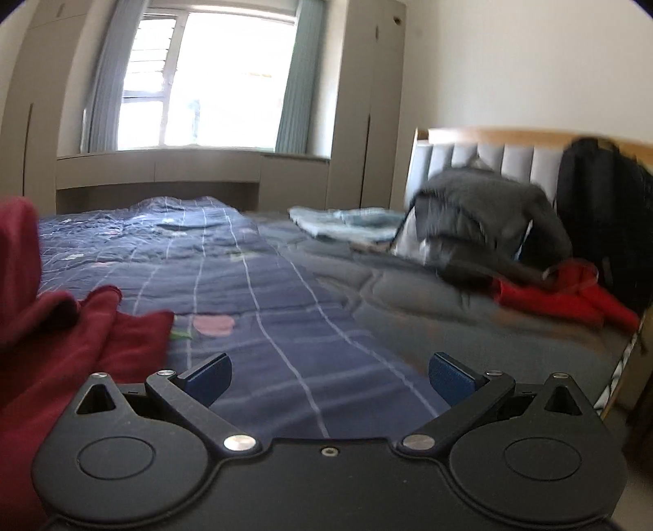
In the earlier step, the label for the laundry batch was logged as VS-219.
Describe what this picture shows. A black two-fingered gripper faces a bed with a blue checked quilt, a grey jacket, red fabric and a black backpack, with a bright window behind.
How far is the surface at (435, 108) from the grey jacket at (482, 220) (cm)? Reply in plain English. Going straight from the surface at (435, 108) to the grey jacket at (482, 220) covers 161.6 cm.
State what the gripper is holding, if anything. Nothing, it's empty
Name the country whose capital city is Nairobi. Nairobi is the capital of Kenya.
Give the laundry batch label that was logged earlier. VS-219
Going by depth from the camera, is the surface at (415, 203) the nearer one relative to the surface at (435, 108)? Yes
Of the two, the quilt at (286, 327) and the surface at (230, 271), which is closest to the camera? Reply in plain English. Out of the quilt at (286, 327) and the surface at (230, 271), closest to the camera is the quilt at (286, 327).
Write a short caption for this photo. Clothes and bedding in a bedroom
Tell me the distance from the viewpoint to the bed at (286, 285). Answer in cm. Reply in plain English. The bed at (286, 285) appears at a camera distance of 37.3 cm.
